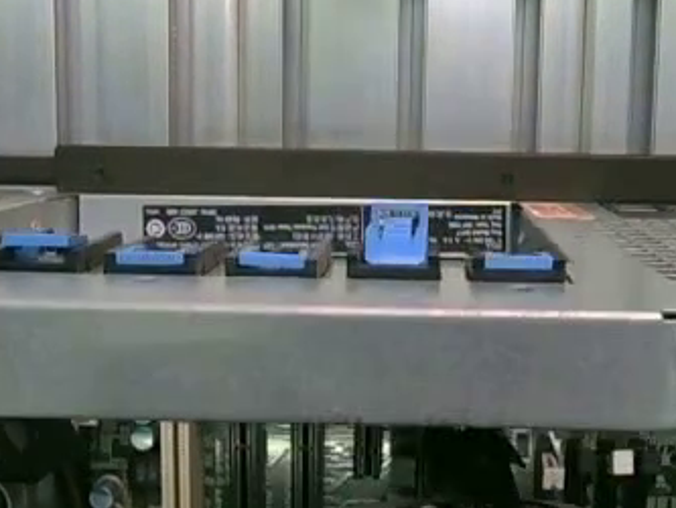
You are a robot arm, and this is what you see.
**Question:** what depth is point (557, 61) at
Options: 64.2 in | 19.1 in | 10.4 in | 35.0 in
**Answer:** 10.4 in

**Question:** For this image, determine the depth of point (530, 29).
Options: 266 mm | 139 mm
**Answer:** 266 mm

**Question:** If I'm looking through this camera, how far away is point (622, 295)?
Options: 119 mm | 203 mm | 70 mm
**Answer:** 119 mm

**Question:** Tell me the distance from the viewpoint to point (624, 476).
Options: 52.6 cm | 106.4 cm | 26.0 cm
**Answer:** 26.0 cm

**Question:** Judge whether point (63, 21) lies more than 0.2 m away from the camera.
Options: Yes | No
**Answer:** Yes

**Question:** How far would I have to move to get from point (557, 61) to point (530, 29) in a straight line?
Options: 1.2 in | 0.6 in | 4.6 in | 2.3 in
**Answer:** 0.6 in

